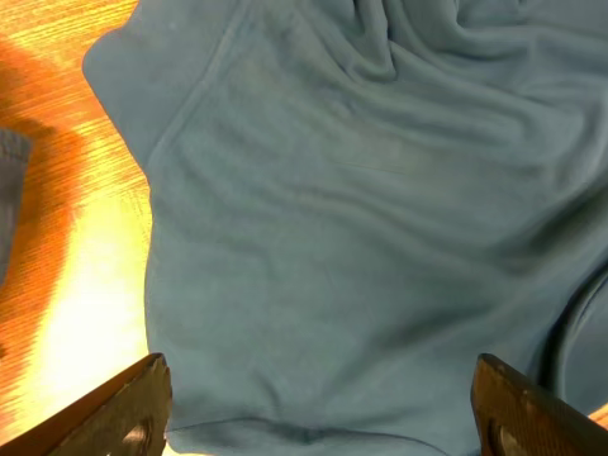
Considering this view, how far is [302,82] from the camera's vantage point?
276 mm

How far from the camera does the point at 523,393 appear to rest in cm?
7.1

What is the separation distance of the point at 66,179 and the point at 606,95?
1.261 ft

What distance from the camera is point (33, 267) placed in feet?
0.844

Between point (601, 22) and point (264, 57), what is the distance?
25.5cm

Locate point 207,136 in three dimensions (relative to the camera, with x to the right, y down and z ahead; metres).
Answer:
(-0.062, -0.059, 0.267)

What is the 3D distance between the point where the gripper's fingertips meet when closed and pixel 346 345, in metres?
0.191

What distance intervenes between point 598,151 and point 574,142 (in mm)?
20

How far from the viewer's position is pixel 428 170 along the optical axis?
0.288 meters

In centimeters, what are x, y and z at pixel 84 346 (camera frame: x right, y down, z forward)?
(-13.5, 7.3, 25.9)

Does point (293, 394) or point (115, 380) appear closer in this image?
point (115, 380)

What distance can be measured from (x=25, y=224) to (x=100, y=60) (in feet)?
0.369

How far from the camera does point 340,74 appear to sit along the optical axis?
277mm

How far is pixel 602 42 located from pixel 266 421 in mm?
365

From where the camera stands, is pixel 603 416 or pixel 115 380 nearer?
pixel 115 380

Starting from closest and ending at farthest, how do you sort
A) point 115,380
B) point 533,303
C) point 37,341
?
point 115,380 < point 37,341 < point 533,303

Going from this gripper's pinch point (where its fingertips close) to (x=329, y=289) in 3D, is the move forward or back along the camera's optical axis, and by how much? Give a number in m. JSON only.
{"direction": "forward", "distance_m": 0.184}

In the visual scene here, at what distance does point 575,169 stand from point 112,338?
0.343 metres

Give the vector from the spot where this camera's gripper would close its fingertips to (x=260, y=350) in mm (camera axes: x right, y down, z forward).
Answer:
(-33, 47, 178)

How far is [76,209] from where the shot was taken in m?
0.261

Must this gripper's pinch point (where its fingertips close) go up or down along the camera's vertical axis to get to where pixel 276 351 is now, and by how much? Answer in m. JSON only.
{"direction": "down", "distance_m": 0.048}

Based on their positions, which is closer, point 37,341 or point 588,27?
point 37,341

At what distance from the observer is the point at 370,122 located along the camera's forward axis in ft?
0.926

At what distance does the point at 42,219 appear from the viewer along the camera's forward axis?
10.19 inches

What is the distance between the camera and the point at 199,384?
0.267 metres

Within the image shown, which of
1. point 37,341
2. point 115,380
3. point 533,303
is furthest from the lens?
point 533,303

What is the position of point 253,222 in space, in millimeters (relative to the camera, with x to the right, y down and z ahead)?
(-33, -4, 274)
